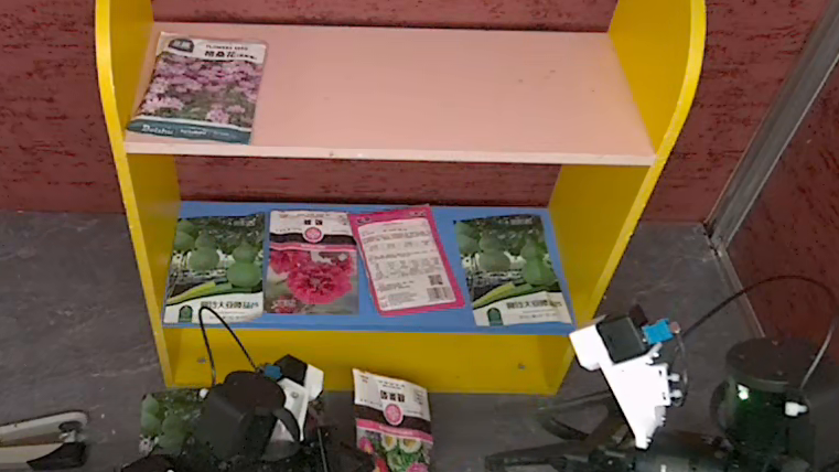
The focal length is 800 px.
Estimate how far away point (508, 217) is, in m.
1.03
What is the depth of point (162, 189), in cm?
102.9
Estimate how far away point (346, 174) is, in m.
1.20
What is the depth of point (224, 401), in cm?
66.7
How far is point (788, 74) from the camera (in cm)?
106.1
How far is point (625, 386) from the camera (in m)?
0.55
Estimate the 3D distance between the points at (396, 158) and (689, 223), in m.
0.72
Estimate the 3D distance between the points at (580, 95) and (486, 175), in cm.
41.5
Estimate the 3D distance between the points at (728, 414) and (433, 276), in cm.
49.3
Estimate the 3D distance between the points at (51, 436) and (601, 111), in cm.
73.4
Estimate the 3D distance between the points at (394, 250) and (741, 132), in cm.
55.8
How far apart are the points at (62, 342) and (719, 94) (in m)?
0.96
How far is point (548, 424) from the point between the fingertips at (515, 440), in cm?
4.7
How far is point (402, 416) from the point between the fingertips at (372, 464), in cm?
8.1
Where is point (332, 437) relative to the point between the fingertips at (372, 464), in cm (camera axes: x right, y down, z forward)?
-4.4, -4.2, -7.6
